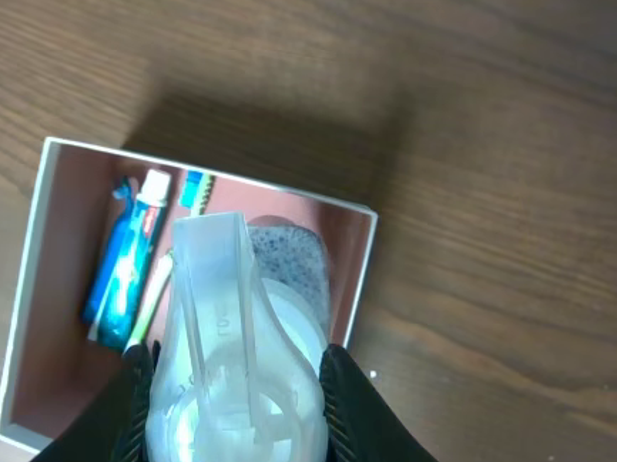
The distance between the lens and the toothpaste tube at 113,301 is 34.4 centimeters.
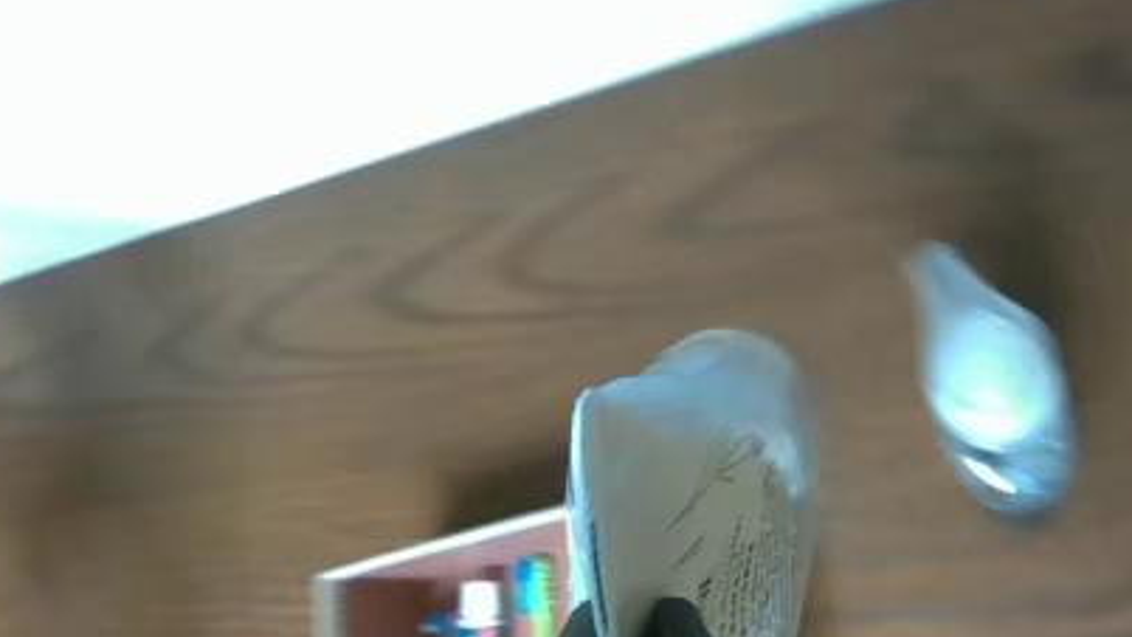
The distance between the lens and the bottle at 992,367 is 27.7 centimeters.
